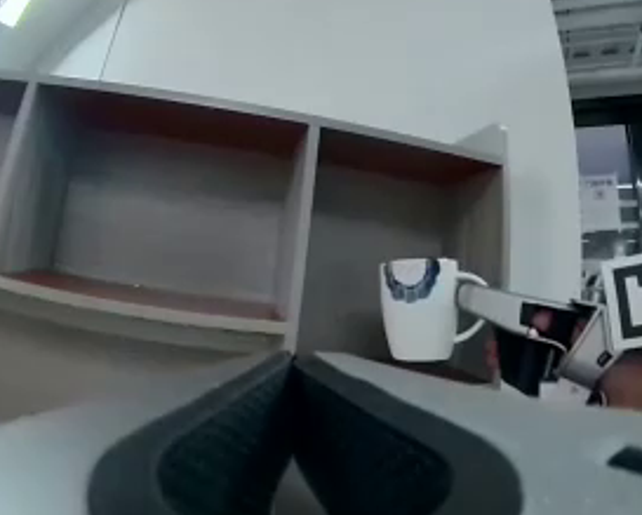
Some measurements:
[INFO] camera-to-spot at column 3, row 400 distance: 0.39 metres
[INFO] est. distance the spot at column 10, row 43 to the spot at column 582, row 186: 5.42 metres
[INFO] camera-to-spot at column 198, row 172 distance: 0.45 metres
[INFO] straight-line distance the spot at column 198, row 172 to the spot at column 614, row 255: 3.18 metres
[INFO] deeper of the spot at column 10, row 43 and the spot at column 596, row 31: The spot at column 10, row 43
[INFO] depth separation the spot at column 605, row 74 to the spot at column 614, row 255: 0.38 metres
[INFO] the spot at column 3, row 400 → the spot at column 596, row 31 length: 3.34 metres
